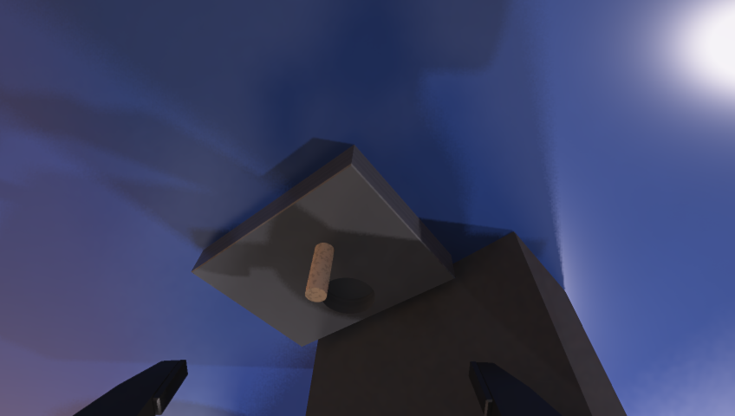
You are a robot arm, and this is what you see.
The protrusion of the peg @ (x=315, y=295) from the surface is 2.5 cm.
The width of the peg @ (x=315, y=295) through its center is 0.8 cm.
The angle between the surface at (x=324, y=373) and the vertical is 0 degrees.
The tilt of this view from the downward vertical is 37 degrees.
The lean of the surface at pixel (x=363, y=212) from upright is 90 degrees.
